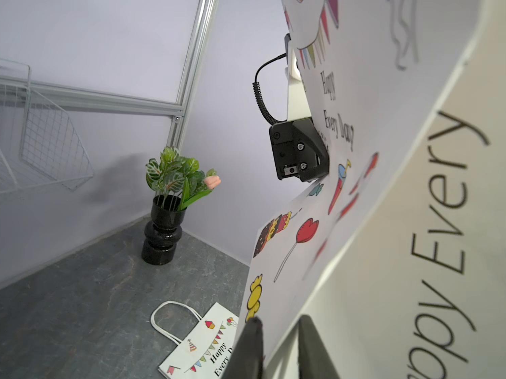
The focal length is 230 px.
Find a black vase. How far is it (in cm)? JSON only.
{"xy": [162, 232], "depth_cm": 64.8}
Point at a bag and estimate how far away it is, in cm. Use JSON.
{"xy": [193, 367], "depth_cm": 48.0}
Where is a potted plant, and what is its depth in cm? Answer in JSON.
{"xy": [180, 183], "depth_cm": 63.6}
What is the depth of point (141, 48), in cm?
57.1
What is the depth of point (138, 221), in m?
0.801
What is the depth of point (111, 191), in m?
0.659
